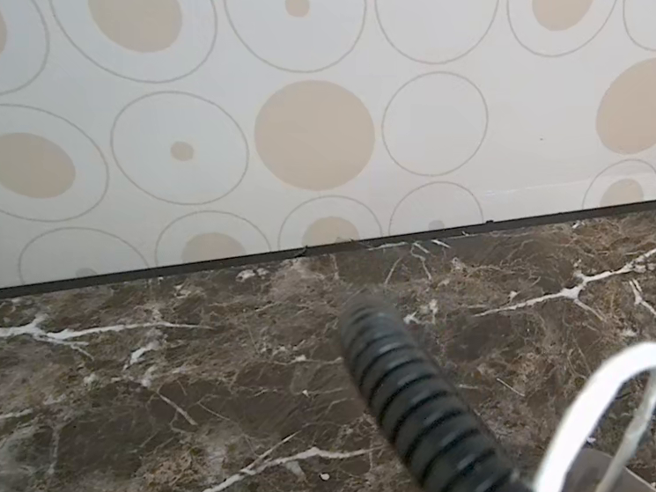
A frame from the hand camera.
Prompt: camera to point (38, 7) distance pls
Response: about 49.8 cm

Prompt: Point (480, 201) is how far from the camera?
Response: about 63.0 cm

Prompt: With point (291, 49) as zero, what's the depth of point (144, 237)?
Response: about 10.4 cm

